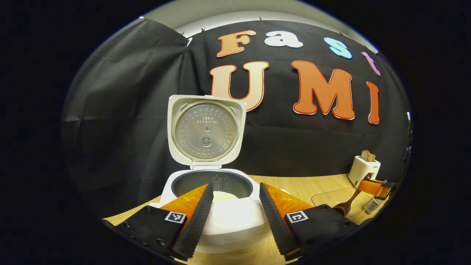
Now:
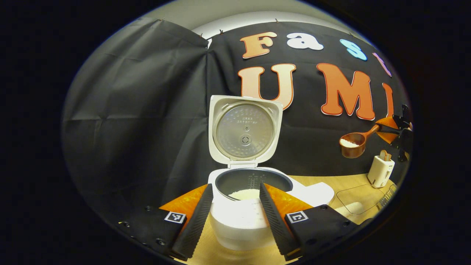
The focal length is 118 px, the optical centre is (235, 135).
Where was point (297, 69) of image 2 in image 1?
[270, 67]
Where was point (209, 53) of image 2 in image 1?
[187, 52]
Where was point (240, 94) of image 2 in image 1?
[208, 93]
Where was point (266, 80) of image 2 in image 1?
[236, 79]
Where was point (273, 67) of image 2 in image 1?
[245, 65]
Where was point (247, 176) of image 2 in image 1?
[210, 177]
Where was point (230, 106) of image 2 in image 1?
[189, 106]
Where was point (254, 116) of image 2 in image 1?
[214, 116]
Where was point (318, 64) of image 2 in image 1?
[293, 62]
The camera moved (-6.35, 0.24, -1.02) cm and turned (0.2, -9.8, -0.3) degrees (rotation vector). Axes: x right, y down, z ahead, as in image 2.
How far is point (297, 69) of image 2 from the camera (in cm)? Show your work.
In image 1: (270, 67)
Lens distortion: too large to triangulate
Estimated depth ≈ 46.6 cm
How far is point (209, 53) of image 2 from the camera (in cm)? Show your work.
In image 1: (187, 52)
Lens distortion: too large to triangulate
Estimated depth ≈ 78.6 cm
